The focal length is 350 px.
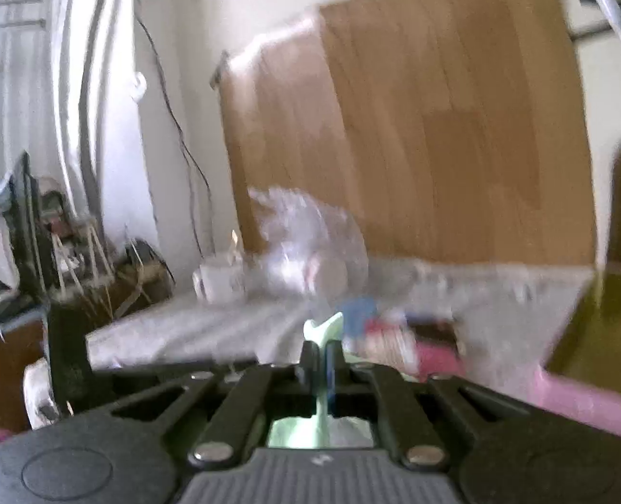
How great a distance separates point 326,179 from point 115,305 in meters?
0.591

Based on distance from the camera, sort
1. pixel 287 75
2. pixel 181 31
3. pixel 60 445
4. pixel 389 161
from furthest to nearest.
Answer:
pixel 181 31, pixel 287 75, pixel 389 161, pixel 60 445

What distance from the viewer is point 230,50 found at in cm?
73.9

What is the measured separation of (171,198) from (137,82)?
328mm

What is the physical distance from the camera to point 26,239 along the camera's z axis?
70.2 centimetres

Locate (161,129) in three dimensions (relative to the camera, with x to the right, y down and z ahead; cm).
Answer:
(-38.7, -32.0, 83.4)

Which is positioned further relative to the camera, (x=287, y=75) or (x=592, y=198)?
(x=287, y=75)

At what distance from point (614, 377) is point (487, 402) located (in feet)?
1.113

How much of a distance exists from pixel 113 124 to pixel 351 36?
2.438 ft

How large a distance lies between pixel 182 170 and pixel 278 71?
15.34 inches

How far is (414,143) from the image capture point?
0.544 meters

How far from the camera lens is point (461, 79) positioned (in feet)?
1.510

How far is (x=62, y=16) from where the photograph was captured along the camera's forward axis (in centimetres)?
105.2

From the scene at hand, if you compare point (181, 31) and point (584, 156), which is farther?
point (181, 31)

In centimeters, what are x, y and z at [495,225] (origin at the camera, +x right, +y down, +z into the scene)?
(28.8, -4.3, 50.6)

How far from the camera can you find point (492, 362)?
1.121ft

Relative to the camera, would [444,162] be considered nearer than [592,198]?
No

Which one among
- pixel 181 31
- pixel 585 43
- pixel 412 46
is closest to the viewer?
pixel 585 43

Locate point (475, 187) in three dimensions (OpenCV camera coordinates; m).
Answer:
(0.255, -0.102, 0.507)

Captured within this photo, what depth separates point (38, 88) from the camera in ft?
3.782

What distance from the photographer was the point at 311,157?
678mm

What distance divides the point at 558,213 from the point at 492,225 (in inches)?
4.36

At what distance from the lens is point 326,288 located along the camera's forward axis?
1.951ft
